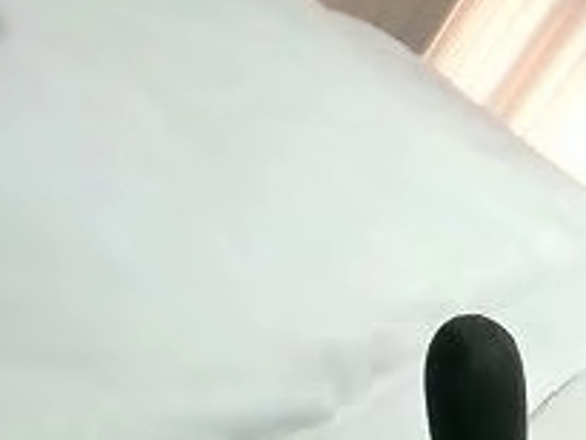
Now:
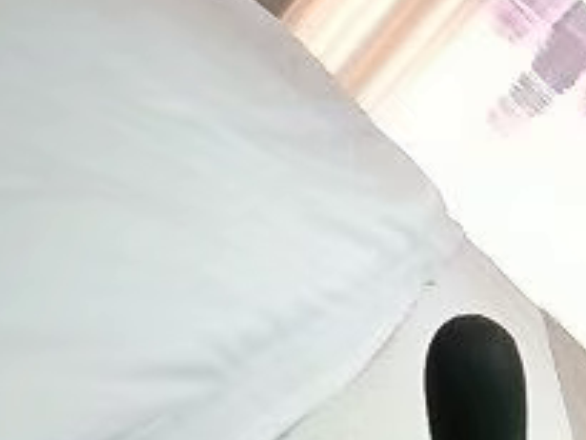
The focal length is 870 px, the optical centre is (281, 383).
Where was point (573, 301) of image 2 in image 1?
out of view
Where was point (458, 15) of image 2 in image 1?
out of view
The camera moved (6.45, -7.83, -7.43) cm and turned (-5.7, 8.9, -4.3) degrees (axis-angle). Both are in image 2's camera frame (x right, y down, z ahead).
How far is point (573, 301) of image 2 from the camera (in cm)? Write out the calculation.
In image 1: out of view, so can't triangulate
Estimated depth ≈ 314.5 cm
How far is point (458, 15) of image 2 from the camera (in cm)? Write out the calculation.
In image 1: out of view, so can't triangulate
Estimated depth ≈ 285.5 cm
